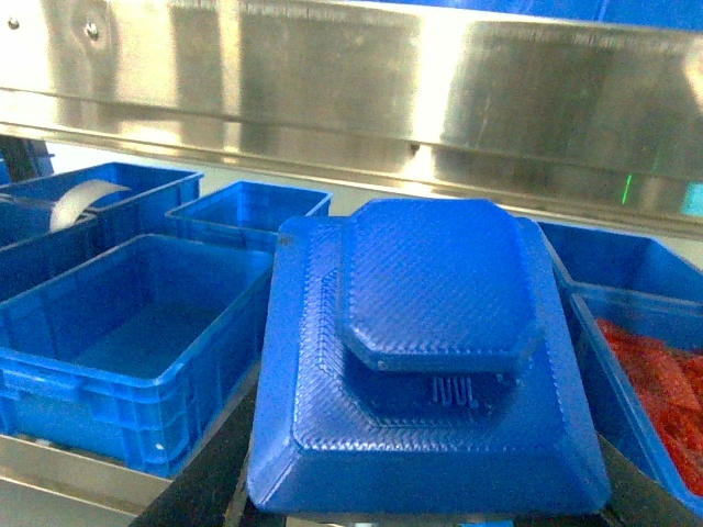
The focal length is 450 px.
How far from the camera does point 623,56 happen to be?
0.705 ft

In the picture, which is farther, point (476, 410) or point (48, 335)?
point (48, 335)

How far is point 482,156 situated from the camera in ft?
0.823

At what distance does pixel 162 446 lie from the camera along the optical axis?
22.05 inches

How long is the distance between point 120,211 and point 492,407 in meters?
1.169

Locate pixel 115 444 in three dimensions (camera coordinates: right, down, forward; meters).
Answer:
(-0.319, 0.222, 0.574)

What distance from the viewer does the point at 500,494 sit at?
6.1 cm

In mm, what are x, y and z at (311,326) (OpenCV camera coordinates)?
(-7, 8, 66)

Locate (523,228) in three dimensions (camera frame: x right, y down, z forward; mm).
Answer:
(26, -7, 71)

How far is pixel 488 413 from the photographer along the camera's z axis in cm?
6.2

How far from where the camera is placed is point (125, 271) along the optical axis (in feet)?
2.908

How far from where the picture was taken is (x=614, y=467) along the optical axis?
0.067 metres

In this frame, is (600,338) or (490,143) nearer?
(490,143)

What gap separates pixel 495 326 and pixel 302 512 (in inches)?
1.45

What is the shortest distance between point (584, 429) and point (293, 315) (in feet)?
0.148

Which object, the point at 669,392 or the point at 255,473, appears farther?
the point at 669,392

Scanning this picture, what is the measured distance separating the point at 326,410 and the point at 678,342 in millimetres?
1052

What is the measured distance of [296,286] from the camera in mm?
69

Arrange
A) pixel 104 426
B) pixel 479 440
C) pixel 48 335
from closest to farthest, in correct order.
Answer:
pixel 479 440, pixel 104 426, pixel 48 335

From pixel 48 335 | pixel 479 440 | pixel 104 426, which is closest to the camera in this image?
pixel 479 440

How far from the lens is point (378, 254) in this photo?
2.59 inches

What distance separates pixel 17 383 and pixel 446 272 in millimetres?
672

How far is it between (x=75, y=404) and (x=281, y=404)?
2.023 feet
